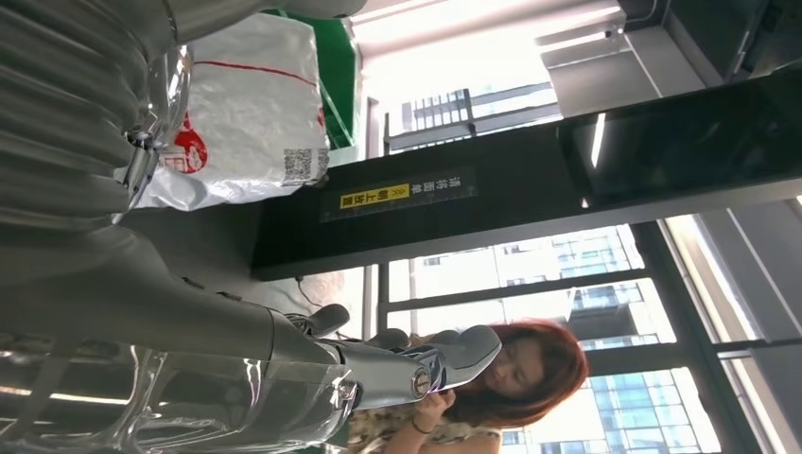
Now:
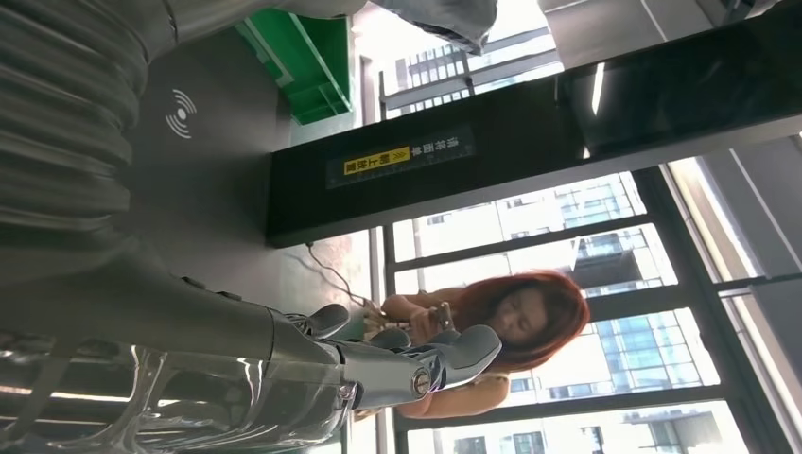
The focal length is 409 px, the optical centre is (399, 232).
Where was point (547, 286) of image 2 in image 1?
[544, 336]
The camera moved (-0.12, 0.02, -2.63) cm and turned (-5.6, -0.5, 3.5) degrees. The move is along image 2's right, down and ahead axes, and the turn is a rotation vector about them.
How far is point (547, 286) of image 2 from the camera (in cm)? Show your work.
Match in image 1: (544, 336)
Lens distortion: small
Corrected for the turn = (544, 336) rotated by (5.6, 0.5, -3.5) degrees = (550, 286)
Disparity in x = 550 − 547 = 3 px, too small to triangulate
Depth by eye ≈ 101.2 cm
